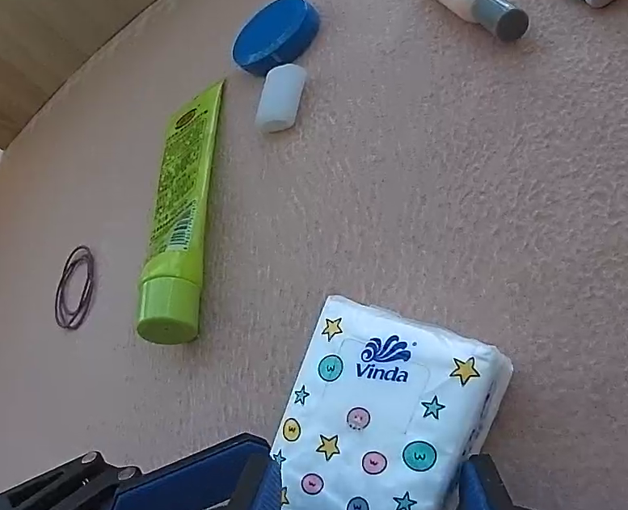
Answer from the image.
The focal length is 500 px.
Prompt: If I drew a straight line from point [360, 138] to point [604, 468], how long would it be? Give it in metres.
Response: I get 0.146 m.

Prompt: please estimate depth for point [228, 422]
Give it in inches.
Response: That's 7.3 in.

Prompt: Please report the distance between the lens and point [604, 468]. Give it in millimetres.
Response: About 103 mm from the camera.

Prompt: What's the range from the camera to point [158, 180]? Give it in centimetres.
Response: It's about 28.3 cm away.

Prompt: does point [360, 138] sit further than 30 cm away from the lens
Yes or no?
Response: no

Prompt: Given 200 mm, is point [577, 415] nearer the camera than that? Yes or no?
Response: yes

